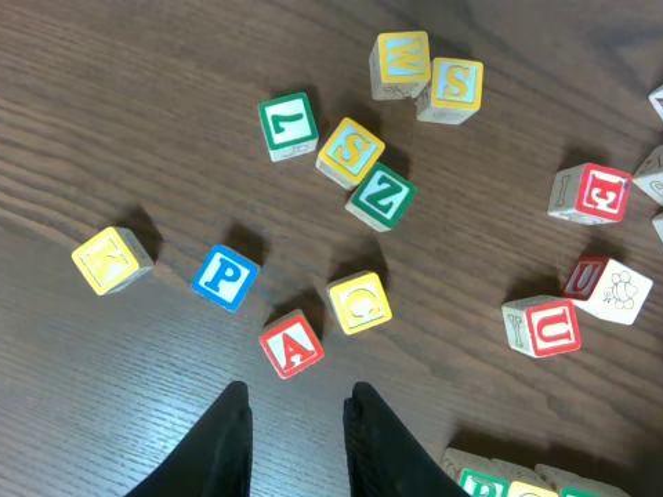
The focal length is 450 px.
(1) Width of the yellow block at [357, 296] please.
Solution: 1.2 inches
(2) What is the distance between the camera and the yellow block at [357, 296]?
Solution: 10.4 inches
